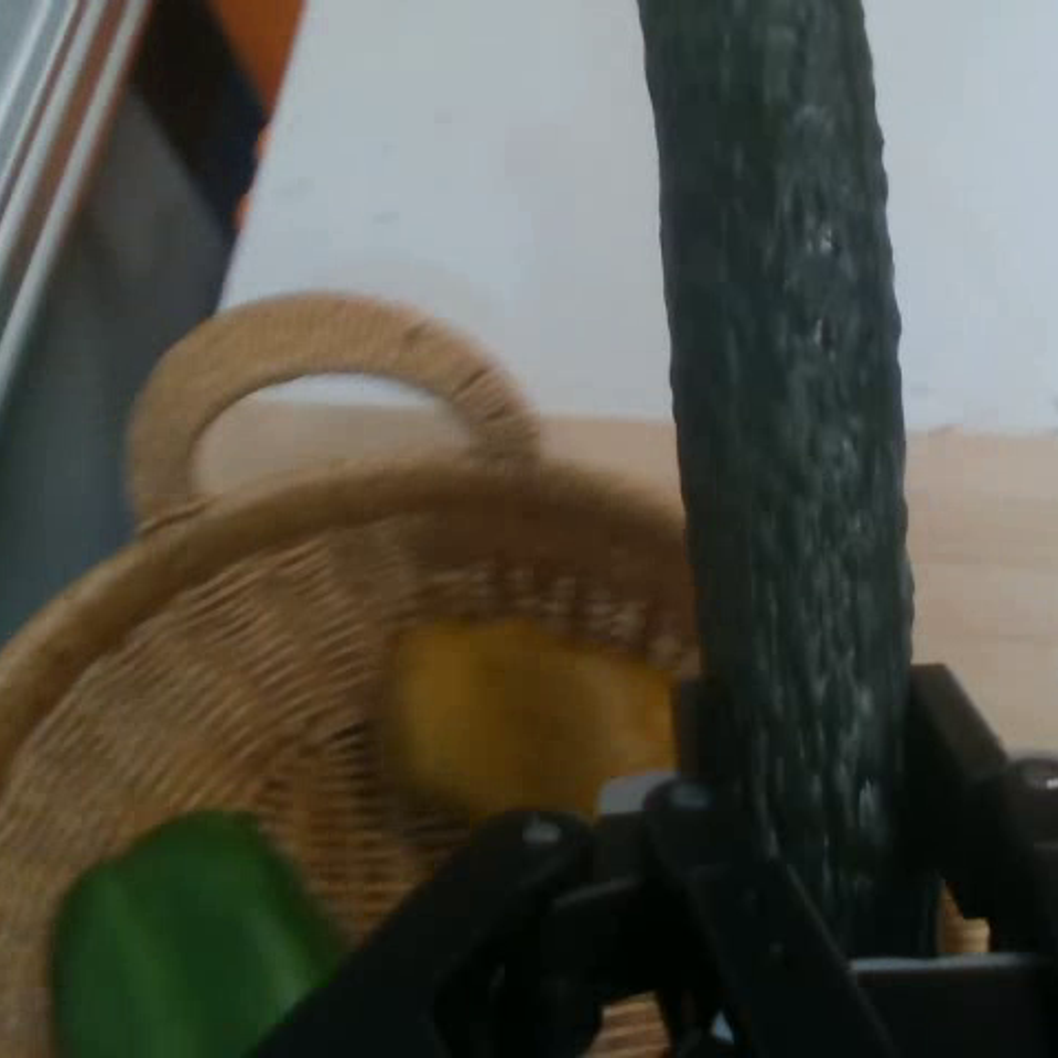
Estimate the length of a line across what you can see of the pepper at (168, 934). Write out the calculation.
Physical size: about 6.7 cm
Edges: (54, 934), (338, 934)
Apparent size = 338 - 54 = 284 px
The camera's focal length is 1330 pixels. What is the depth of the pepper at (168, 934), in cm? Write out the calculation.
Distance from the camera = focal length * physical size / apparent size = 1330 * 6.7 / 284 = 31.4 cm
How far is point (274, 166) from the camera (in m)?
0.498
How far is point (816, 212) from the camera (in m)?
0.157
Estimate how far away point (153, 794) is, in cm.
35.5
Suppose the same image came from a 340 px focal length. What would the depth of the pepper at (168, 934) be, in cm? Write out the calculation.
Distance from the camera = focal length * physical size / apparent size = 340 * 6.7 / 284 = 8.0 cm
